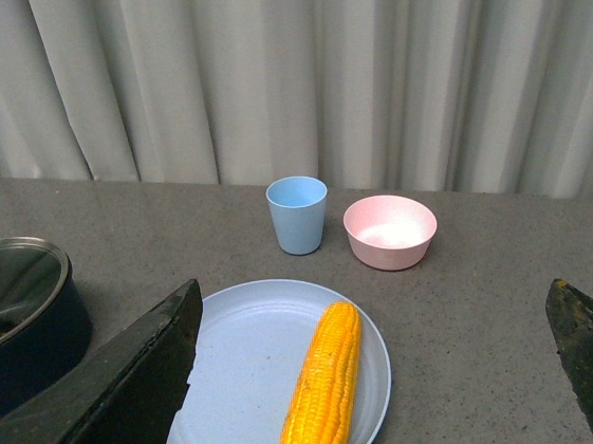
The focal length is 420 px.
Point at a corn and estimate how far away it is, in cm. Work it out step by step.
Pixel: (322, 374)
Opposite edges: (301, 370), (357, 379)
Size in pixels = √((357 - 301)² + (379 - 370)²) = 57 px
Actual size ≈ 4.8 cm
Depth = focal length × actual size / size in pixels = 420 × 4.8 / 57 = 35.4 cm
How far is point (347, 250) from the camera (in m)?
0.567
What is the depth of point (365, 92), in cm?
63.1
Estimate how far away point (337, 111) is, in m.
0.670
